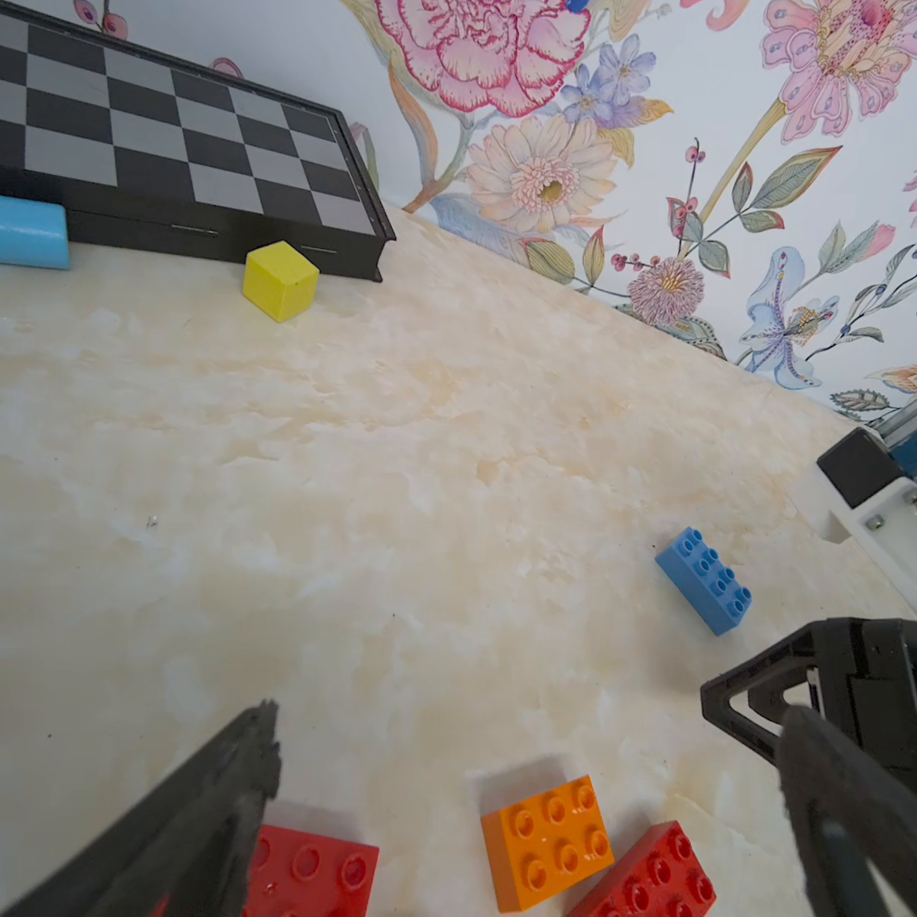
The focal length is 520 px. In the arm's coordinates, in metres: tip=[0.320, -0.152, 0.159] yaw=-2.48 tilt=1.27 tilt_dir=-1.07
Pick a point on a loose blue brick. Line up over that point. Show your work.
Loose blue brick: at (705, 580)
Where the gripper would land: (351, 846)
Error right in the image ≈ 0.200 m
Error up in the image ≈ 0.150 m
Image right, in the arm's axes = (cos(yaw), sin(yaw)) = (cos(-2.48), sin(-2.48)) = (-0.789, -0.614)
Image up, in the arm's axes = (-sin(yaw), cos(yaw)) = (0.614, -0.789)
Move = error right × image right + error up × image up = 0.200 × (-0.789, -0.614) + 0.150 × (0.614, -0.789) = (-0.066, -0.241) m
Goal = tip + move = (0.320, -0.152) + (-0.066, -0.241) = (0.254, -0.393) m
Distance to move = √((-0.066)² + (-0.241)²) = 0.250 m
Lined up to begin with (within 0.02 m)? 0.250 ≥ 0.02, so no
